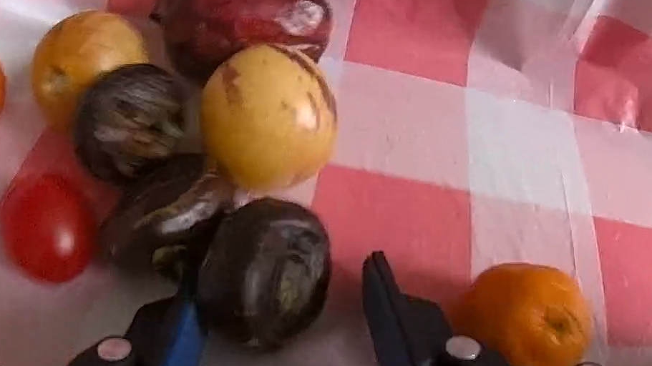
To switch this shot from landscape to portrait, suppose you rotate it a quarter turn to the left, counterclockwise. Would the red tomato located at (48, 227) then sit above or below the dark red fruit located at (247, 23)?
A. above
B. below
B.
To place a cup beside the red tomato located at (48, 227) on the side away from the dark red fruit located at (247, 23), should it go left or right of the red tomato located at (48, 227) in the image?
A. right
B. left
B.
